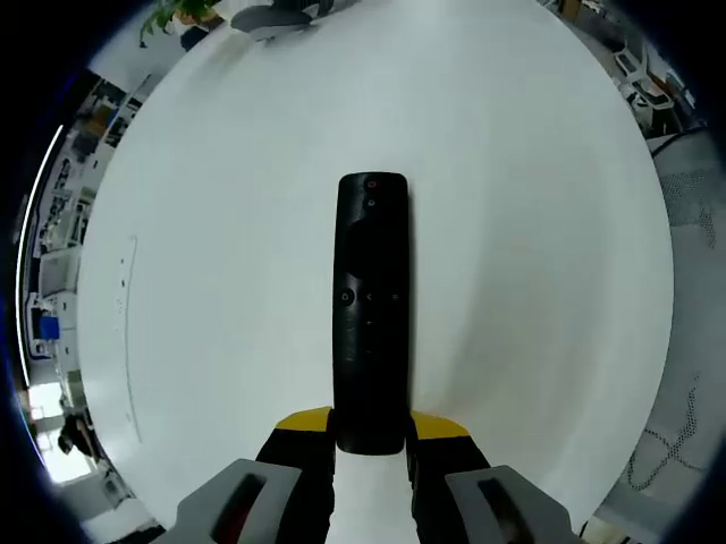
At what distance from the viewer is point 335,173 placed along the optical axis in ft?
0.46

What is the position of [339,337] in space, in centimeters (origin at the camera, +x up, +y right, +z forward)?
(-2.2, -1.7, 11.1)

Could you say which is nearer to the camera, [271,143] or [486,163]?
[486,163]

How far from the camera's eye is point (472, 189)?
126 millimetres

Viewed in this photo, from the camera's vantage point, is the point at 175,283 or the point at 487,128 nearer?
the point at 487,128

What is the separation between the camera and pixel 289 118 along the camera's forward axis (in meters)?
0.15

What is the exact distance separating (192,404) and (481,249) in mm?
259

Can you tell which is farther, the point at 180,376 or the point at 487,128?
the point at 180,376

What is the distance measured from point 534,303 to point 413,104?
157mm

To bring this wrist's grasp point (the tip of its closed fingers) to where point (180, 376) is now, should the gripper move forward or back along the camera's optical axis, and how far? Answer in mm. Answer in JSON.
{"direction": "forward", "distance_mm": 30}

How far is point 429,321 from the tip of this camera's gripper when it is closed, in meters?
0.05

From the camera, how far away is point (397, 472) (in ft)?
0.40

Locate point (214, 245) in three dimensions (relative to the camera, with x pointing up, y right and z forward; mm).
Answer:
(34, -123, 152)

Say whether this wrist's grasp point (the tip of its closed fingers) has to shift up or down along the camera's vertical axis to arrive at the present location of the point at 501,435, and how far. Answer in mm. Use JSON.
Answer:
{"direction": "down", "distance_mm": 41}

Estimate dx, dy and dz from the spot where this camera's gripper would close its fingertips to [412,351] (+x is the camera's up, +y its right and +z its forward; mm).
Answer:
(17, 23, 3)

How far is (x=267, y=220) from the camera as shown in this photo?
0.14 metres

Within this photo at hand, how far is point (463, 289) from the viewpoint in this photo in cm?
12.4

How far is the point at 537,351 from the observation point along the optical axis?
4.53 inches

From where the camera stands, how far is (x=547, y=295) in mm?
116

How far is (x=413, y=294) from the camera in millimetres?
129

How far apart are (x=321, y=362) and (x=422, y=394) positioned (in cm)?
6.1

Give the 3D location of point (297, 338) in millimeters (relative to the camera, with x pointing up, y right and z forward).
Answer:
(-29, -46, 137)

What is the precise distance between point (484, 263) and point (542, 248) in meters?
0.04

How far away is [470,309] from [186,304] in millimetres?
212

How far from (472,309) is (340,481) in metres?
0.15
